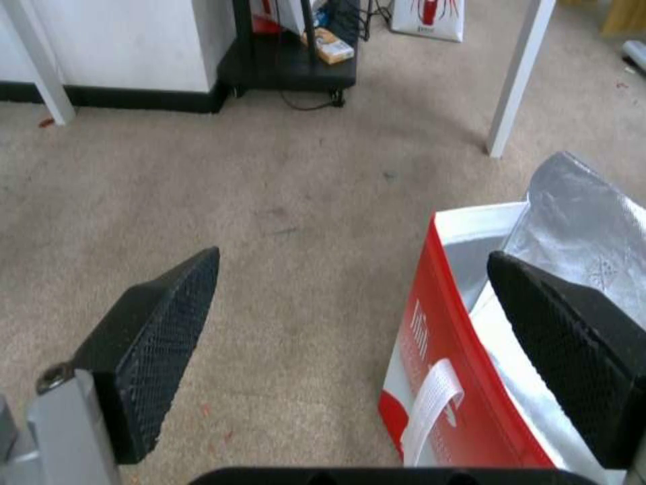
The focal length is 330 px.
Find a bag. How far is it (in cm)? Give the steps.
Location: (427, 24)
Edges: (391, 20), (463, 20)
Size in the image = 463 - 391 = 72 px
Actual size ≈ 29.1 cm
Distance from the camera = focal length · actual size / size in the image = 330 · 29.1 / 72 = 133.4 cm
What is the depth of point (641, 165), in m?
0.831
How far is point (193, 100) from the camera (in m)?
0.964
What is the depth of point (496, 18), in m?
1.528
